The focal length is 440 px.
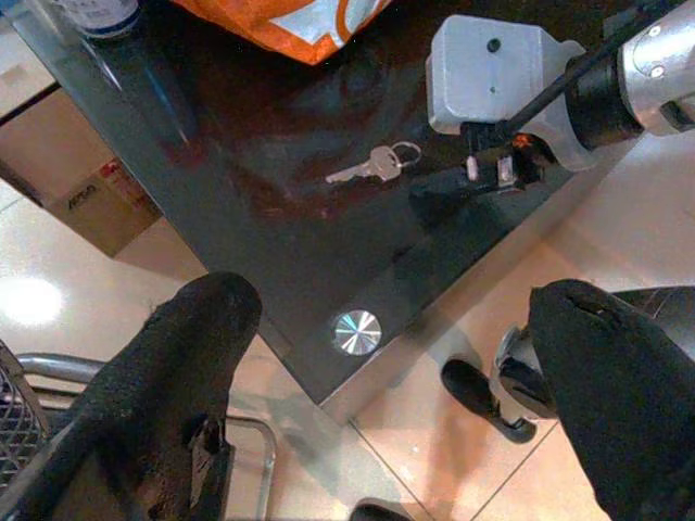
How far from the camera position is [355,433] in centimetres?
75.0

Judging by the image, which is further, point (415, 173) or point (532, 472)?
point (532, 472)

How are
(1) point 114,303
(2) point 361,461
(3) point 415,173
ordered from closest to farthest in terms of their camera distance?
(3) point 415,173, (2) point 361,461, (1) point 114,303

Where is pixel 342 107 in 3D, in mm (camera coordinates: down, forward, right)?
(-128, 352, -7)

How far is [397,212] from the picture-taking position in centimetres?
31.6

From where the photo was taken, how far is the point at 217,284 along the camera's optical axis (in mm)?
89

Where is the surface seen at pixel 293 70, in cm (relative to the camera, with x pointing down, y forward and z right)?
(-16.6, 36.8, -4.9)

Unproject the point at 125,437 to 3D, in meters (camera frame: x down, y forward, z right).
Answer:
(0.023, 0.057, -0.030)

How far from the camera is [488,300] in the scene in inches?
33.75

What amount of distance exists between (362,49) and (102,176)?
628mm

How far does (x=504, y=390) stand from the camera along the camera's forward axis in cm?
49.8

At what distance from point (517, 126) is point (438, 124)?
0.03 meters

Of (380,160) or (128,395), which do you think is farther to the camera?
(380,160)

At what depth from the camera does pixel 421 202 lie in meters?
0.32

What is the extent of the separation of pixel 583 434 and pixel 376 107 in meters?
0.32

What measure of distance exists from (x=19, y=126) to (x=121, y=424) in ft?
2.92

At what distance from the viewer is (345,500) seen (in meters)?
0.72

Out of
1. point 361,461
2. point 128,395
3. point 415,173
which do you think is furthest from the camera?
point 361,461

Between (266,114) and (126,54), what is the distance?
0.484ft

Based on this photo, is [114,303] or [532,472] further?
[114,303]

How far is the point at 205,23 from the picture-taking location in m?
0.39

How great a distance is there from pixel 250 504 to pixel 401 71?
2.257 ft

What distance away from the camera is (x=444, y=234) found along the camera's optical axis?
0.31 m
